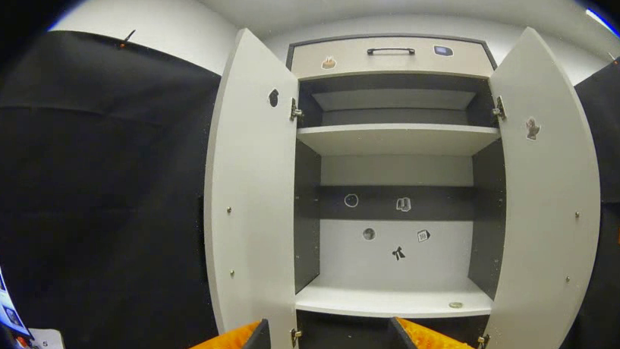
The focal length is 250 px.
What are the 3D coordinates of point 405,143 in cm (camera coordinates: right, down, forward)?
(24.2, -9.7, 58.8)

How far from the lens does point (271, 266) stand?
1.297 feet

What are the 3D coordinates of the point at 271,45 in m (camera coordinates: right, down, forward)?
(-0.369, -1.354, 1.907)

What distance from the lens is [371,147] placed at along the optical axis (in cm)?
65.2

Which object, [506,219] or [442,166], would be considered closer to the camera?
[506,219]

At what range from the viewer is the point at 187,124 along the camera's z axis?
3.117 feet

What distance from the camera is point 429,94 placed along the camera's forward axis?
22.53 inches

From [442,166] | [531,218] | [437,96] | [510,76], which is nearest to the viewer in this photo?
[531,218]

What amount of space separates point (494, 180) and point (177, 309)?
47.45 inches

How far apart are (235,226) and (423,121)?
2.103 feet

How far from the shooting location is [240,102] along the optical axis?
34.1cm

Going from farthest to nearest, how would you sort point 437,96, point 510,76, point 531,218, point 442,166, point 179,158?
point 179,158
point 442,166
point 437,96
point 510,76
point 531,218

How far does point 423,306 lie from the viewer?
0.419 metres

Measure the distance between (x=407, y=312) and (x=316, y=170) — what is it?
506 mm

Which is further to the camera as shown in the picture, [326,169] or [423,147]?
[326,169]

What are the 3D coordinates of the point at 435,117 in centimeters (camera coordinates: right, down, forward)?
(38.4, -22.1, 67.3)

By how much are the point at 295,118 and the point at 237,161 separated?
246 mm

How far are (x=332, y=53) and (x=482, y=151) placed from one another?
48.3 cm

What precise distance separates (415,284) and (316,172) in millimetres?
477

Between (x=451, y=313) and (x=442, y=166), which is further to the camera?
(x=442, y=166)

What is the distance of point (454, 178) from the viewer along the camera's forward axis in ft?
2.105

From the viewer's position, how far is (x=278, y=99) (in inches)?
18.00

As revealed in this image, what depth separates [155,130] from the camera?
0.812 m
